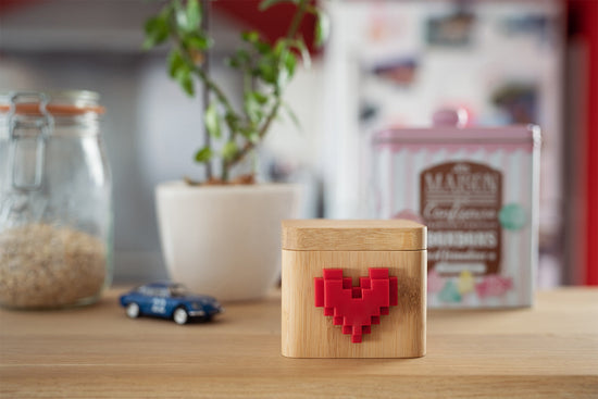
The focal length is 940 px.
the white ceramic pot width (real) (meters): 0.11
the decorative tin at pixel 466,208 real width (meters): 0.15
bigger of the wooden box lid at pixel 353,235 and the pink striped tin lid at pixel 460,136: pink striped tin lid
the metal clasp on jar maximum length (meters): 0.09
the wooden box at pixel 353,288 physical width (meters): 0.10
